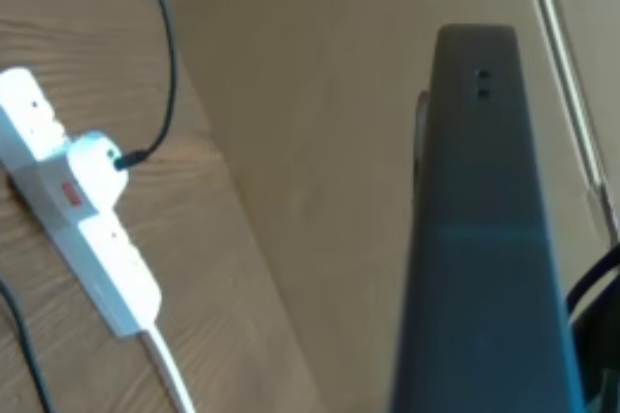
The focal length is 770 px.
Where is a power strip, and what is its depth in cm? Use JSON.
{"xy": [72, 181], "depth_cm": 51.1}
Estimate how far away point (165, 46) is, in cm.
89.2
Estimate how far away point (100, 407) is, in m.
0.54
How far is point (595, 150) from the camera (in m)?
0.96
